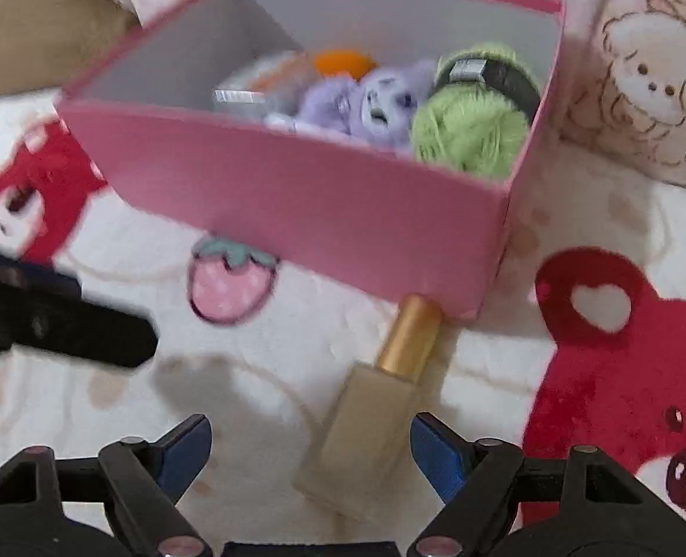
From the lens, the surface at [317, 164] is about 0.169 meters away.
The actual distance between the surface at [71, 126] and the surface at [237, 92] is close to 0.124 meters.
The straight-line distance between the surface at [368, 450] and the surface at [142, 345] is 0.104 meters.
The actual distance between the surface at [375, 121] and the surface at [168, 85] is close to 0.176 meters.
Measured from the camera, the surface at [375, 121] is 0.278 meters away.
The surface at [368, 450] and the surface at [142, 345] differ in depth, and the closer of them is the surface at [142, 345].
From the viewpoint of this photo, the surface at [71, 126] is 0.243 meters away.
